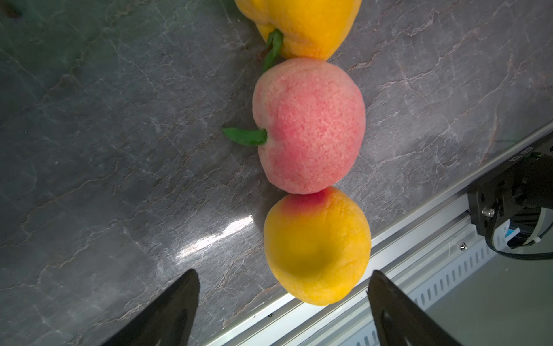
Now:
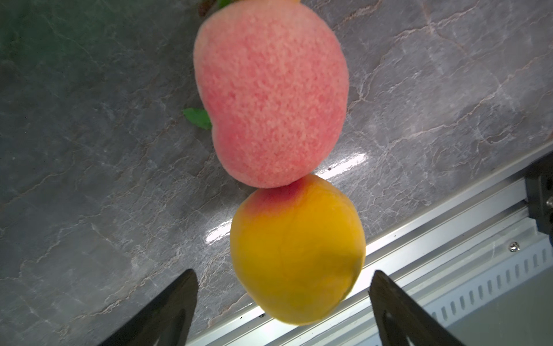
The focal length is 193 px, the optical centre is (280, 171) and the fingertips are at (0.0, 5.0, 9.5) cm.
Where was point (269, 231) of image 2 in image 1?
[308, 227]
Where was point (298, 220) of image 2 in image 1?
[329, 218]
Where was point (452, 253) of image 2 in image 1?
[421, 253]
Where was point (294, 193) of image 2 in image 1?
[322, 198]
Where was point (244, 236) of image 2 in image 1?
[285, 232]
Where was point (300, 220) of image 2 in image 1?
[330, 219]
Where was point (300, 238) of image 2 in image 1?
[331, 231]
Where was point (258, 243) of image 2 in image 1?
[299, 236]
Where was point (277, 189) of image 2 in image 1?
[307, 195]
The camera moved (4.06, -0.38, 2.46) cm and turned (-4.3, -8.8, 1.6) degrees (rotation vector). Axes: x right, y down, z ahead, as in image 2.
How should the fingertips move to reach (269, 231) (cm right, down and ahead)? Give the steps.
In image 1: (308, 227)
Lens distortion: small
Without the rotation = (308, 227) rotated by (4.3, 8.8, -1.6) degrees = (340, 212)
Parallax in x = 340 - 269 = 71 px
Pixels from centre = 340 - 280 = 60 px
Depth = (focal length * move right - pixels from centre * move ahead) / parallax = (193 * 4.06 - 60 * 2.46) / 71 = (783.58 - 147.6) / 71 = 635.98 / 71 = 9.0 cm
Right of the camera: about -0.5 cm
Down from the camera: about 2.6 cm
From the fingertips = (right, down, depth) - fingertips = (-0.5, 2.6, 9.0) - (0.0, 5.0, 9.5) = (-0.5, -2.4, -0.5) cm
Between the fingers? no
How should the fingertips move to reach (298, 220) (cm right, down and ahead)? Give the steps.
In image 1: (329, 218)
Lens distortion: small
Without the rotation = (329, 218) rotated by (4.3, 8.8, -1.6) degrees = (362, 203)
Parallax in x = 362 - 298 = 64 px
Pixels from centre = 362 - 280 = 82 px
Depth = (focal length * move right - pixels from centre * move ahead) / parallax = (193 * 4.06 - 82 * 2.46) / 64 = (783.58 - 201.72) / 64 = 581.86 / 64 = 9.1 cm
Right of the camera = (x - centre x) * depth / focal length = (298 - 280) * 9.1 / 193 = 0.8 cm
Down from the camera = (y - centre y) * depth / focal length = (220 - 171) * 9.1 / 193 = 2.3 cm
From the fingertips = (right, down, depth) - fingertips = (0.8, 2.3, 9.1) - (0.0, 5.0, 9.5) = (0.8, -2.7, -0.4) cm
Between the fingers? no
